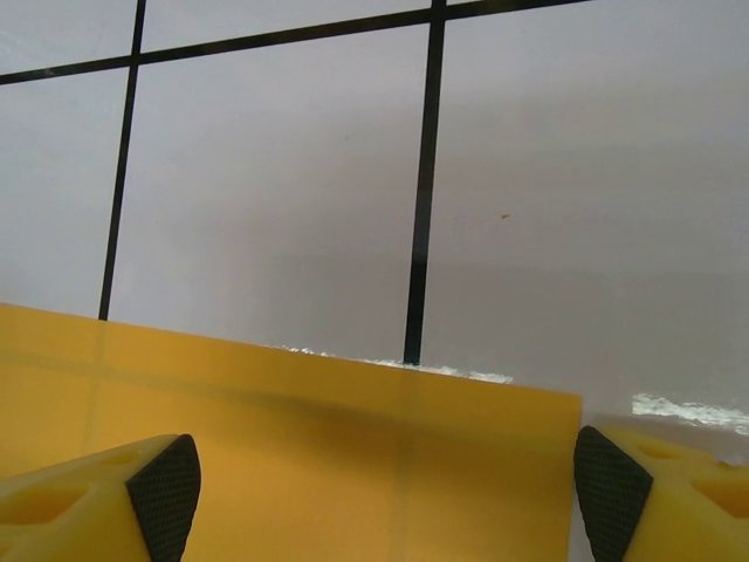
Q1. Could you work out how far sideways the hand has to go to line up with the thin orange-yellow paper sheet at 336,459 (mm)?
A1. 11 left

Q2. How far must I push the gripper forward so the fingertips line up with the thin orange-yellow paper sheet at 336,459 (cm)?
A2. 1.4

